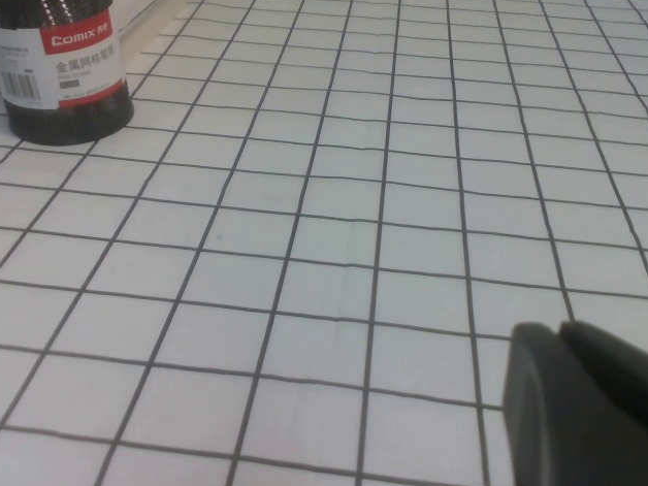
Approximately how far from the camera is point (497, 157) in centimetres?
41.7

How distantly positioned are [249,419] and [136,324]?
3.04 inches

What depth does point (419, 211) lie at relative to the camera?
1.212ft

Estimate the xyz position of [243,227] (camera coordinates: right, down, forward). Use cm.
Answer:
(-4.6, -0.9, 35.3)

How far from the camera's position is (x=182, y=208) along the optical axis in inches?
14.36

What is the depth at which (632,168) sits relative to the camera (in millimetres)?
411

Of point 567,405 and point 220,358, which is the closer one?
point 567,405

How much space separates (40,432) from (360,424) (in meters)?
0.13

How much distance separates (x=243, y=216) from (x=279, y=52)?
0.758 ft

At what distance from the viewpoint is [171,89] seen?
479 millimetres

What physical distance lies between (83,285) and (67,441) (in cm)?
9.1

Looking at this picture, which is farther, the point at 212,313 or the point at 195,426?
the point at 212,313

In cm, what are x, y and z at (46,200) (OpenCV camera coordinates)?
(-16.3, -2.5, 36.7)

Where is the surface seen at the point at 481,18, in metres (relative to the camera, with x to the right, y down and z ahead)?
(0.151, -0.217, 0.608)

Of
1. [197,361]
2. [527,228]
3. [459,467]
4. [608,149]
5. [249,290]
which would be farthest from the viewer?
[608,149]

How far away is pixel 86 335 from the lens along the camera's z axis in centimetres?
28.9

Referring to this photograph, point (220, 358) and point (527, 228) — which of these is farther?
point (527, 228)

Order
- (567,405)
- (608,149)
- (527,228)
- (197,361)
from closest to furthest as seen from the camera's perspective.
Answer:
(567,405) < (197,361) < (527,228) < (608,149)

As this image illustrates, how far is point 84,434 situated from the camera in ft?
0.82

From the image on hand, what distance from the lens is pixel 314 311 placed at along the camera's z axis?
0.999ft

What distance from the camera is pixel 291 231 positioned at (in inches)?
13.84

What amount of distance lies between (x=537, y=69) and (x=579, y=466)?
19.87 inches

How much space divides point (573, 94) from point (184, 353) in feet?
1.21
